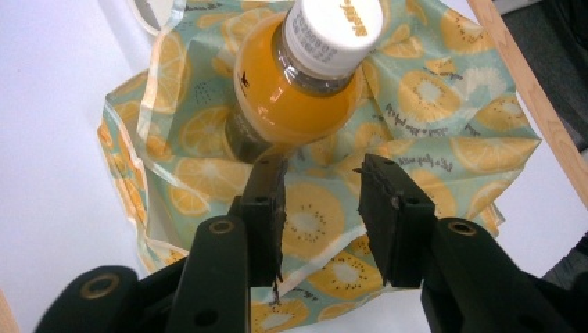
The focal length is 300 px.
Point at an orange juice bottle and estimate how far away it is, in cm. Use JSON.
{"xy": [305, 49], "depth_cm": 10.1}
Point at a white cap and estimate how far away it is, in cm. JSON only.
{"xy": [333, 27], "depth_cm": 9.4}
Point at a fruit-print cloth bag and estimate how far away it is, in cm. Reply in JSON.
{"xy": [437, 120], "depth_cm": 21.8}
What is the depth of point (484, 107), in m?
0.22
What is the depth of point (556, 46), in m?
1.25
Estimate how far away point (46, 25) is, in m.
0.23
